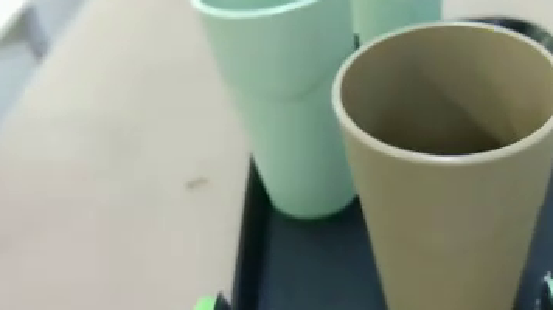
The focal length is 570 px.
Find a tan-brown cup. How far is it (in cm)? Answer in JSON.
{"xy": [449, 107], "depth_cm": 25.8}
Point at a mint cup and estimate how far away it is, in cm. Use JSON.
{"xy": [280, 56], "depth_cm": 28.2}
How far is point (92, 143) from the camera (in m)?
0.471
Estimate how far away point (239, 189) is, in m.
0.405
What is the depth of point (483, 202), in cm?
18.8
